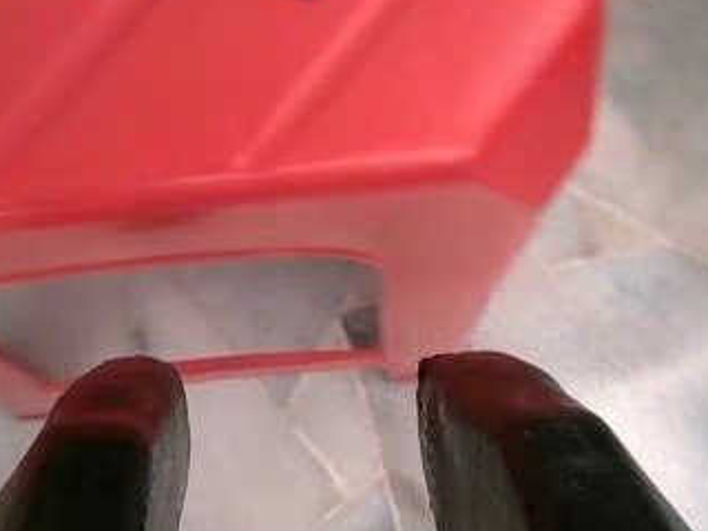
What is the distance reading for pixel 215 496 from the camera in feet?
2.012

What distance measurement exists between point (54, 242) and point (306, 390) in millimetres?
430

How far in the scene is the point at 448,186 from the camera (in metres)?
0.212

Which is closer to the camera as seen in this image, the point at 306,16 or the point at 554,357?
the point at 306,16

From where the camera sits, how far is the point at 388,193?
0.212 meters

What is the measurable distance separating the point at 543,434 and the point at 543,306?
1.928ft

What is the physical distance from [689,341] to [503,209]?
0.465 meters

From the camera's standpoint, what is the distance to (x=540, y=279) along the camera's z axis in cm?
65.2

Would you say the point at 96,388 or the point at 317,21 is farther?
the point at 317,21

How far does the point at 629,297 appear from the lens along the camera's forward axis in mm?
655

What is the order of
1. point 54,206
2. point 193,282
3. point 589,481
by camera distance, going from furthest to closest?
point 193,282, point 54,206, point 589,481

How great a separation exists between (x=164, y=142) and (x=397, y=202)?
5.7 centimetres

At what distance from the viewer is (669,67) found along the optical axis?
68.5 centimetres

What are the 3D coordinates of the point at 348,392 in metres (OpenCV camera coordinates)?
(-0.006, 0.090, 0.630)

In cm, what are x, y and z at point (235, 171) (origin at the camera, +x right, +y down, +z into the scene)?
(-2.8, -2.2, 20.6)

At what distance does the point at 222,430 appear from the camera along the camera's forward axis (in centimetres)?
62.1

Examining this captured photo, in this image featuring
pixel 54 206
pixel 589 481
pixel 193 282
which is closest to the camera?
pixel 589 481

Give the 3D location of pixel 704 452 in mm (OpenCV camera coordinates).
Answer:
(244, 132, 642)

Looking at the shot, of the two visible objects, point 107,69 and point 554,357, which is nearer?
point 107,69

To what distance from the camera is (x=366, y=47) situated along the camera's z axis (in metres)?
0.212

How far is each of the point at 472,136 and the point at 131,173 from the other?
0.080 m

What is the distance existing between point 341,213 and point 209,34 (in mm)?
53

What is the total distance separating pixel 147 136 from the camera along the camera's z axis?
0.678 feet
